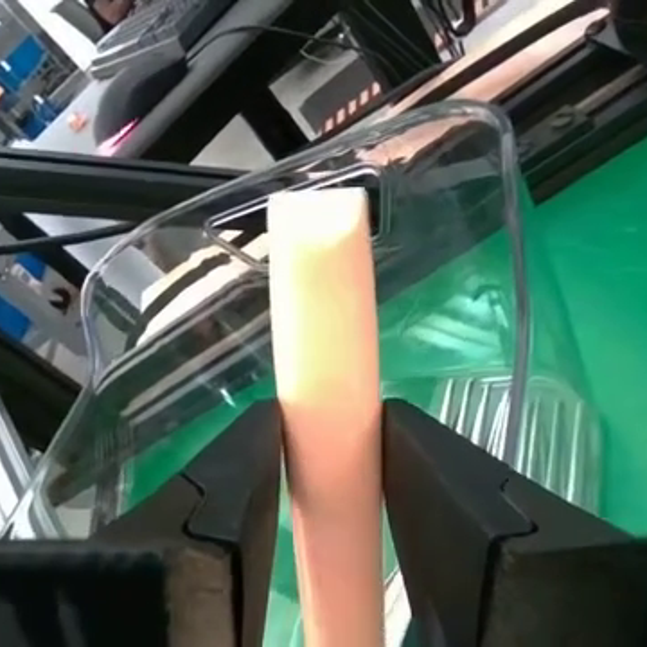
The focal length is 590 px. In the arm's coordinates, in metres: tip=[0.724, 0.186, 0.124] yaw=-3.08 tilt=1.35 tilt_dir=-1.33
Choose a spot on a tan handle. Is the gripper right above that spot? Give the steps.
Tan handle: pixel (322, 450)
Where the gripper would land: (546, 632)
Error right in the picture ≈ 0.003 m
Error up in the picture ≈ -0.011 m (measured in the arm's xy plane; from this camera angle, the point appears above the landing spot)
Picture right, in the arm's axes = (cos(yaw), sin(yaw)) = (cos(-3.08), sin(-3.08)) = (-0.998, -0.062)
Picture up, in the arm's axes = (-sin(yaw), cos(yaw)) = (0.062, -0.998)
Move = error right · picture right + error up · picture up = 0.003 · (-0.998, -0.062) + (-0.011) · (0.062, -0.998) = (-0.004, 0.011) m
New position = tip + move = (0.724, 0.186) + (-0.004, 0.011) = (0.720, 0.197) m
Length of the move = √((-0.004)² + 0.011²) = 0.012 m
Lined up (within 0.02 m)? 0.012 < 0.02, so yes
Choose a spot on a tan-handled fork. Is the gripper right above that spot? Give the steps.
Tan-handled fork: pixel (322, 324)
Where the gripper would land: (546, 632)
Error right in the picture ≈ 0.014 m (measured in the arm's xy plane; from this camera angle, the point appears left of the landing spot)
Error up in the picture ≈ -0.001 m
Picture right, in the arm's axes = (cos(yaw), sin(yaw)) = (cos(-3.08), sin(-3.08)) = (-0.998, -0.062)
Picture up, in the arm's axes = (-sin(yaw), cos(yaw)) = (0.062, -0.998)
Move = error right · picture right + error up · picture up = 0.014 · (-0.998, -0.062) + (-0.001) · (0.062, -0.998) = (-0.014, 0.000) m
New position = tip + move = (0.724, 0.186) + (-0.014, 0.000) = (0.710, 0.186) m
Length of the move = √((-0.014)² + 0.000²) = 0.014 m
Lined up (within 0.02 m)? 0.014 < 0.02, so yes
